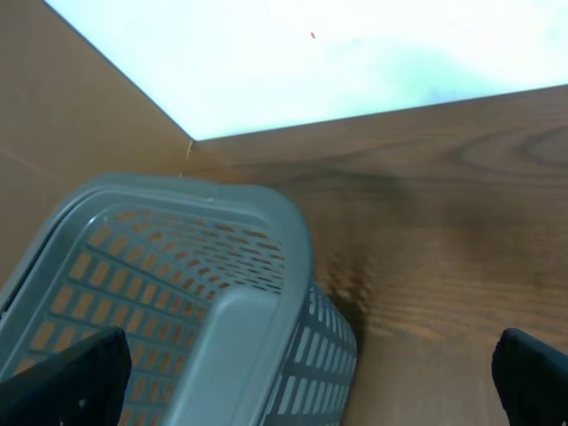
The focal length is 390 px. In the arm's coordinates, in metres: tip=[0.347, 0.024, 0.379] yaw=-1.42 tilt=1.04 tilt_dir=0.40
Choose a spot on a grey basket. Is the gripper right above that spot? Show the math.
Grey basket: pixel (167, 258)
Spot straight below the gripper: (447, 418)
Gap right in the picture ≈ -0.287 m
Gap up in the picture ≈ 0.171 m
Picture right, in the arm's axes = (cos(yaw), sin(yaw)) = (cos(-1.42), sin(-1.42)) = (0.150, -0.989)
Picture up, in the arm's axes = (-sin(yaw), cos(yaw)) = (0.989, 0.150)
Move = gap right × picture right + gap up × picture up = -0.287 × (0.150, -0.989) + 0.171 × (0.989, 0.150) = (0.126, 0.309) m
New position = tip + move = (0.347, 0.024) + (0.126, 0.309) = (0.473, 0.333) m
Distance to move = √(0.126² + 0.309²) = 0.334 m
Lined up (within 0.02 m)? 0.334 ≥ 0.02, so no
